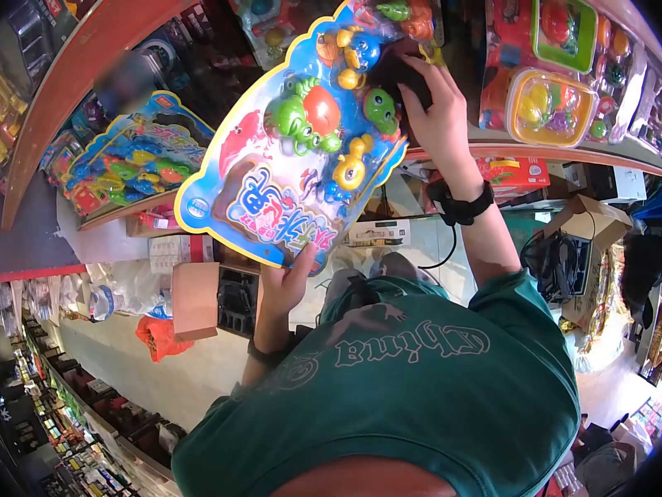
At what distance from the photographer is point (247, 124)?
19.3 centimetres

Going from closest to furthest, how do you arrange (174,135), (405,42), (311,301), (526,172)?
1. (405,42)
2. (174,135)
3. (526,172)
4. (311,301)

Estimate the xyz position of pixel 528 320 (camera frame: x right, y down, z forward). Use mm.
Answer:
(232, 86, 225)

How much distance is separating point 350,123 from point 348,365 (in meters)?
0.282

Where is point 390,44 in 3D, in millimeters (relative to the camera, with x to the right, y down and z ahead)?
(73, -236, 221)

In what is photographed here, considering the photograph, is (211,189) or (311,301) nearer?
(211,189)

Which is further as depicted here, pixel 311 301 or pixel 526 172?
pixel 311 301

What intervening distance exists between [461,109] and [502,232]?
0.175 meters

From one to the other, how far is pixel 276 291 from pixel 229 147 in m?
0.187

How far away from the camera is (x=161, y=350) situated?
4.918ft

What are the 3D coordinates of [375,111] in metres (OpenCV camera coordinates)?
(0.057, -0.171, 0.284)

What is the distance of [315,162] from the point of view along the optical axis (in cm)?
28.3

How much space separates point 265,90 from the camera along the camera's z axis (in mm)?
189

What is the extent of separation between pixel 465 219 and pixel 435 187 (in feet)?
0.219

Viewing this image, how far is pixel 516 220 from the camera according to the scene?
1197 millimetres

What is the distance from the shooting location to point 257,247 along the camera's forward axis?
269 mm

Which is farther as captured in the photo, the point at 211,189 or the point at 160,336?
the point at 160,336

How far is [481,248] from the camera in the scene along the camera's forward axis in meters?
0.306

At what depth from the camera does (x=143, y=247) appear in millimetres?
1101

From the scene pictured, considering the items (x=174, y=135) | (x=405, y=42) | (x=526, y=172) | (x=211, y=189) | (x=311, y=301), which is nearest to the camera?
(x=211, y=189)

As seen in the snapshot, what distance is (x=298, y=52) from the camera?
192mm

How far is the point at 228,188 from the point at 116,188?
481 millimetres

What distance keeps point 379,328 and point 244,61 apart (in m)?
0.595
